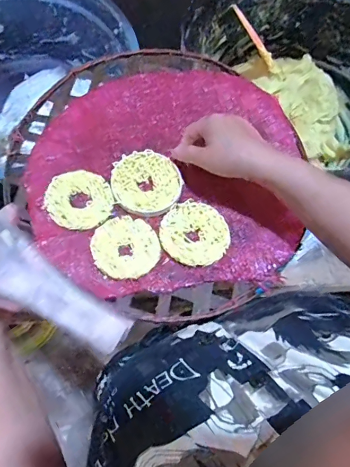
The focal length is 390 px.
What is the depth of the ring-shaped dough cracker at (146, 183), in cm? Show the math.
Endpoints: (110, 183), (184, 183)
Actual size ~ 9.4 cm
Apparent size = 184 - 110 = 74 px
Distance = focal length * actual size / apparent size = 390 * 9.4 / 74 = 49.5 cm
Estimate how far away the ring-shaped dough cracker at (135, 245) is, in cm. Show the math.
Endpoints: (89, 246), (161, 246)
Actual size ~ 8.4 cm
Apparent size = 161 - 89 = 72 px
Distance = focal length * actual size / apparent size = 390 * 8.4 / 72 = 45.5 cm
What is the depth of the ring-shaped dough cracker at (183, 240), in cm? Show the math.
Endpoints: (158, 233), (230, 234)
Actual size ~ 8.6 cm
Apparent size = sqrt((230 - 158)**2 + (234 - 233)**2) = 72 px
Distance = focal length * actual size / apparent size = 390 * 8.6 / 72 = 46.6 cm
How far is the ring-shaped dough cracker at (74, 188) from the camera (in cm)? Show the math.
Endpoints: (43, 200), (114, 200)
Actual size ~ 8.7 cm
Apparent size = 114 - 43 = 71 px
Distance = focal length * actual size / apparent size = 390 * 8.7 / 71 = 47.8 cm
